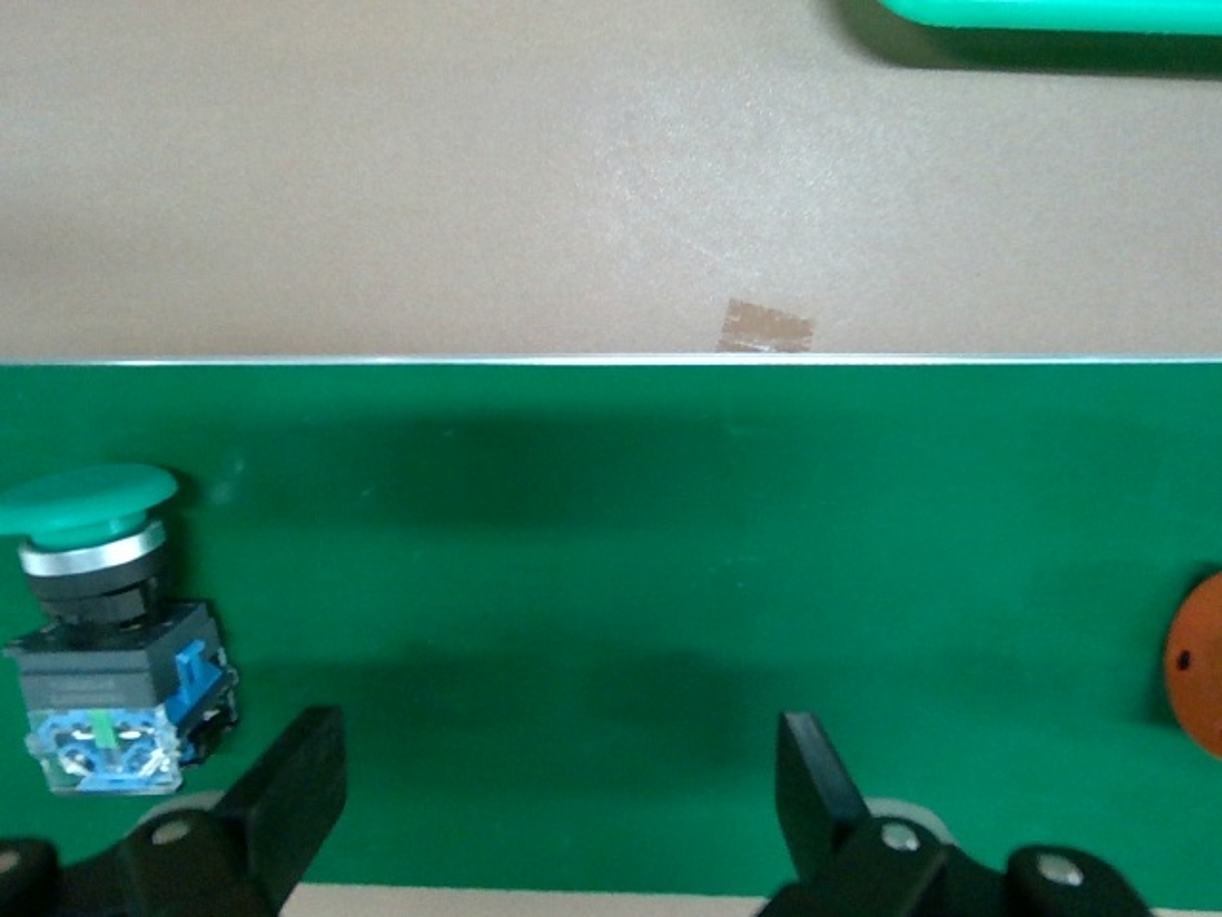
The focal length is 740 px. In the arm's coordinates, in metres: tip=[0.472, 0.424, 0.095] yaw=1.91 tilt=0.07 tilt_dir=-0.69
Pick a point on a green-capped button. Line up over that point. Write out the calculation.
Green-capped button: pixel (86, 507)
Where the gripper would land: (580, 671)
Offset right in the image: about -0.112 m
Offset up in the image: about 0.050 m
Image right, in the arm's axes = (cos(yaw), sin(yaw)) = (cos(1.91), sin(1.91)) = (-0.333, 0.943)
Image up, in the arm's axes = (-sin(yaw), cos(yaw)) = (-0.943, -0.333)
Move = offset right * image right + offset up * image up = -0.112 * (-0.333, 0.943) + 0.050 * (-0.943, -0.333) = (-0.010, -0.122) m
New position = tip + move = (0.472, 0.424) + (-0.010, -0.122) = (0.462, 0.302) m
Distance to move = sqrt((-0.010)^2 + (-0.122)^2) = 0.122 m
Already lined up (within 0.02 m)? 0.122 >= 0.02, so no
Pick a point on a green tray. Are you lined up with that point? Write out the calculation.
Green tray: pixel (562, 583)
Where the gripper would land: (580, 671)
Offset right in the image: about -0.004 m
Offset up in the image: about 0.025 m
Image right, in the arm's axes = (cos(yaw), sin(yaw)) = (cos(1.91), sin(1.91)) = (-0.333, 0.943)
Image up, in the arm's axes = (-sin(yaw), cos(yaw)) = (-0.943, -0.333)
Move = offset right * image right + offset up * image up = -0.004 * (-0.333, 0.943) + 0.025 * (-0.943, -0.333) = (-0.022, -0.012) m
New position = tip + move = (0.472, 0.424) + (-0.022, -0.012) = (0.450, 0.412) m
Distance to move = sqrt((-0.022)^2 + (-0.012)^2) = 0.025 m
Lined up (within 0.02 m)? 0.025 >= 0.02, so no
